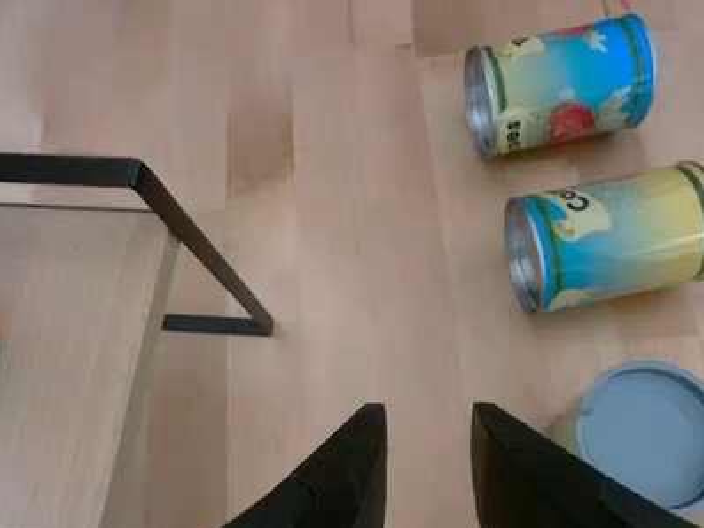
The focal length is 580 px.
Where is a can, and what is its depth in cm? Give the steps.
Location: (557, 85)
Endpoints: (466, 106), (657, 65)
Span in pixels = √((657 - 466)² + (106 - 65)²) = 195 px
Real span ≈ 11.3 cm
Distance = focal length × real span / span in pixels = 580 × 11.3 / 195 = 33.6 cm
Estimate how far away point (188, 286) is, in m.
0.374
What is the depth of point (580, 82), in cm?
33.2
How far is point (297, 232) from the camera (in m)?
0.381
